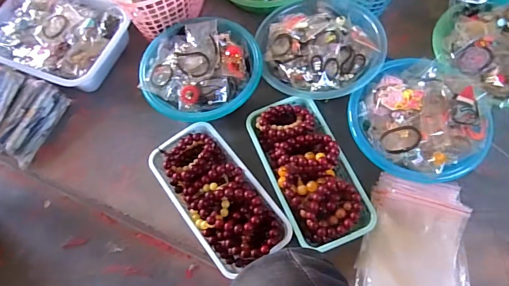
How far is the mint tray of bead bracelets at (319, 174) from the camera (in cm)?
62.4
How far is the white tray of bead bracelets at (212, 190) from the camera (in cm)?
61.6
